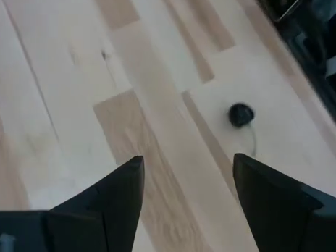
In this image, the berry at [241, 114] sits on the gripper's right.
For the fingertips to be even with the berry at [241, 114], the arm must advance 13.8 cm.
